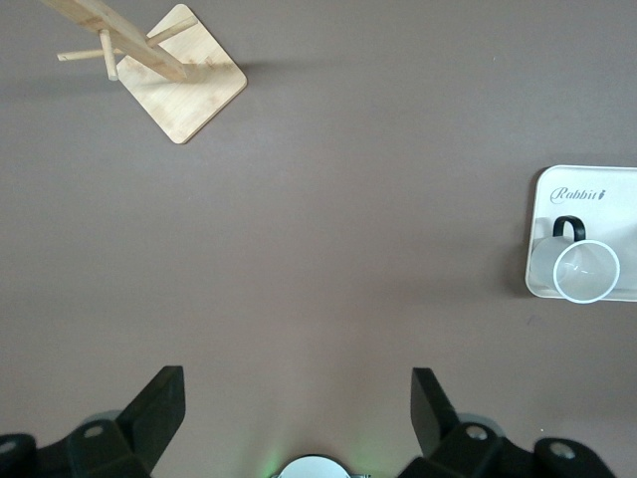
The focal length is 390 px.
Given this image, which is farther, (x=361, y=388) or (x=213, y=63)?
(x=361, y=388)

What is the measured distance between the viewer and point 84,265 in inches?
26.94

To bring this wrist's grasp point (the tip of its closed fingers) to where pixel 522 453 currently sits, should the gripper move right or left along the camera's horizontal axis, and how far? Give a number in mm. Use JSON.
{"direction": "right", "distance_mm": 65}

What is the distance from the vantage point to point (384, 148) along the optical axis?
0.633 m

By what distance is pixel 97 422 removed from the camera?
111mm

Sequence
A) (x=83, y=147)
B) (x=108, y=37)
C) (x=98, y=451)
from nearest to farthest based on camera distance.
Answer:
(x=98, y=451) < (x=108, y=37) < (x=83, y=147)

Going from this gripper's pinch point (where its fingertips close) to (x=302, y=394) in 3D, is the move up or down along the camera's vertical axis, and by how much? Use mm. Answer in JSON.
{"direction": "down", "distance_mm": 216}

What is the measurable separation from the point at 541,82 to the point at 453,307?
1.283 feet

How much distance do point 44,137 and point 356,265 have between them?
576mm

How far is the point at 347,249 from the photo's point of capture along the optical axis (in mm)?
661

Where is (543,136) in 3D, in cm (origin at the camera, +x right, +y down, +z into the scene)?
(36.0, -17.2, 62.0)

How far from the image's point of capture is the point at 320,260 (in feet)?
2.185

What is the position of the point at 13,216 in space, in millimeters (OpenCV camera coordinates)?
(-544, -47, 674)

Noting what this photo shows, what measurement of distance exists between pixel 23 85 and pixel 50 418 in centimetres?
60.9

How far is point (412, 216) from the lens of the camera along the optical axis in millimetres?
649

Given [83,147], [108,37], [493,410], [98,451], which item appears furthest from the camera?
[493,410]

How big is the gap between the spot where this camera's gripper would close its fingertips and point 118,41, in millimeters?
462

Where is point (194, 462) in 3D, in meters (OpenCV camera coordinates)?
(-0.245, 0.423, 0.738)

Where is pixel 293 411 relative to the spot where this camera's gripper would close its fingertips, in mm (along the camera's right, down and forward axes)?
(-43, 250, 549)

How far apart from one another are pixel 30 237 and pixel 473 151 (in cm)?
78.0

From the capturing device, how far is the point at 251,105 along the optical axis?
630mm

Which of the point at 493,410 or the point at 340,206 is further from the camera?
the point at 493,410

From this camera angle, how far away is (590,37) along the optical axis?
59.3cm

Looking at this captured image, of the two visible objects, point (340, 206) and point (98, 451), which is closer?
point (98, 451)

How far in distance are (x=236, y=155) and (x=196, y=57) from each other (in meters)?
0.165

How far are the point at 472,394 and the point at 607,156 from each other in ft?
1.519

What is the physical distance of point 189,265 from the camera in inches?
26.65
